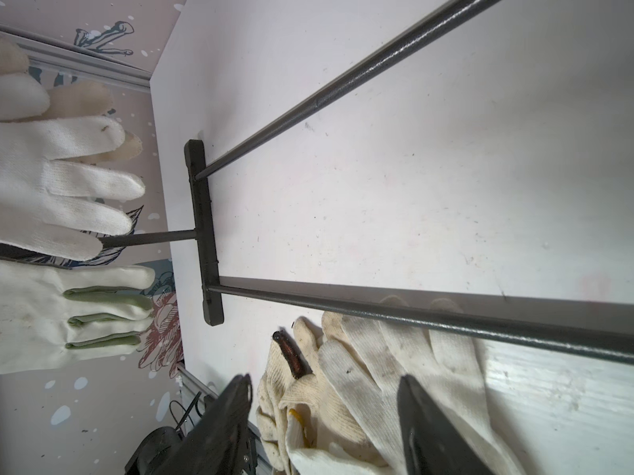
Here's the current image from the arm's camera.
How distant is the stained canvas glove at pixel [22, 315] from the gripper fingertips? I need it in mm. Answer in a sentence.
The straight-line distance between the gripper tips and the stained canvas glove at pixel [22, 315] is 315 mm.
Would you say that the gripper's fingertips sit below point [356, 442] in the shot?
No.
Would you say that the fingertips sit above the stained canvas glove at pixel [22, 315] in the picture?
No.
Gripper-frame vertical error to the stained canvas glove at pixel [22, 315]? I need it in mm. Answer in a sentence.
In the end effector's frame, the vertical correction needed to align with the stained canvas glove at pixel [22, 315] is 84 mm down.
